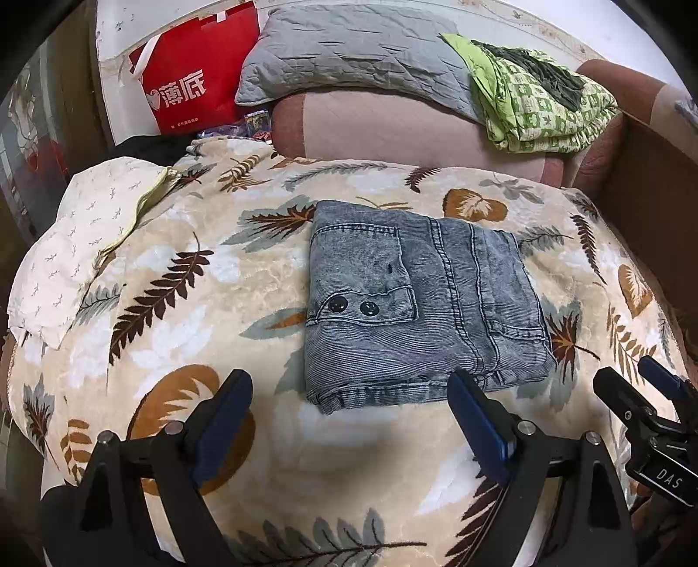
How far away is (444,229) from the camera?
264 millimetres

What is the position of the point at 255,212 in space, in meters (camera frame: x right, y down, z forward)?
(-0.143, -0.134, 0.382)

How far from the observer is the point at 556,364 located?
0.210 meters

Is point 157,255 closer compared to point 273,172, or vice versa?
point 157,255

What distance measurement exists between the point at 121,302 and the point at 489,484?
0.391 meters

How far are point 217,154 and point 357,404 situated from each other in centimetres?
63.5

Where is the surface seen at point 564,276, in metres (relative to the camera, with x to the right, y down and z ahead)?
(0.296, -0.030, 0.278)

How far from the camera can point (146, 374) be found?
0.193m

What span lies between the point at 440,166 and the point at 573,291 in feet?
1.418

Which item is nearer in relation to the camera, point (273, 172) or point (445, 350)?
point (445, 350)

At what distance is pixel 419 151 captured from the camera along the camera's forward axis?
542 mm

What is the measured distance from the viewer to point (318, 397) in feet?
0.565

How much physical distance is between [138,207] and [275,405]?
1.507 feet

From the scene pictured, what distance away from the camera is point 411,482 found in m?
0.152

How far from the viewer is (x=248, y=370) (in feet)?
0.687

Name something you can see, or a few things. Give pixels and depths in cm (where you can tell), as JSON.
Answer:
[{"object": "leaf blanket", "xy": [217, 279], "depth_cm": 28.0}, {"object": "red bag", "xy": [191, 83]}, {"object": "pants", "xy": [418, 300], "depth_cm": 20.4}]

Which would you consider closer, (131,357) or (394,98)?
(131,357)

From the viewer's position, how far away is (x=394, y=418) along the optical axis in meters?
0.185
